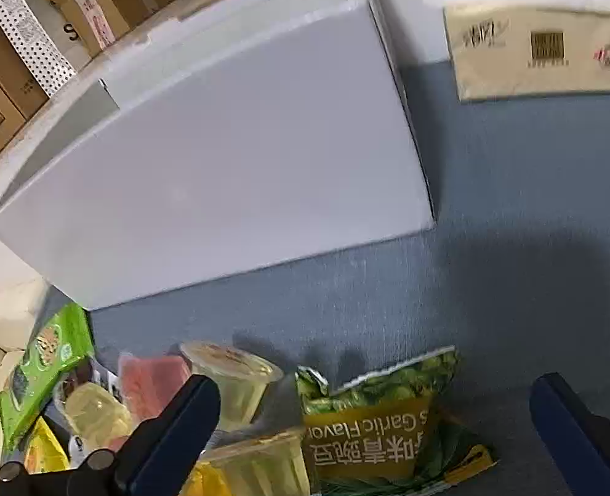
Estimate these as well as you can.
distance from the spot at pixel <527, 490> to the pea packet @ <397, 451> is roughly 5 cm
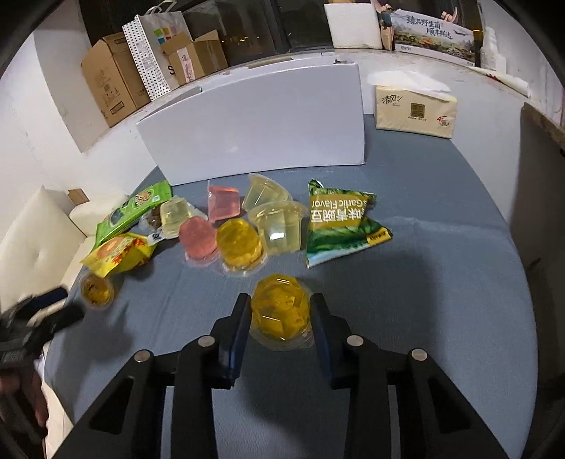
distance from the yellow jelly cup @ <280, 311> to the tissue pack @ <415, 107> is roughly 33 cm
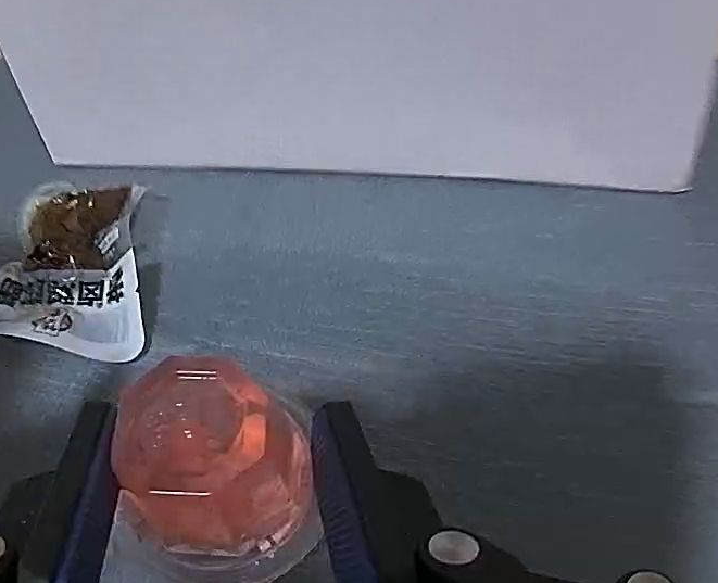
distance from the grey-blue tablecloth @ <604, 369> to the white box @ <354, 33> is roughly 14 cm
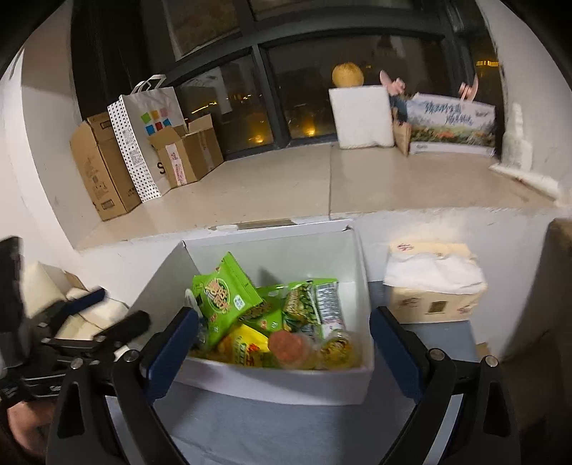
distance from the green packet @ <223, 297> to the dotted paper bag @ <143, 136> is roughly 65 cm
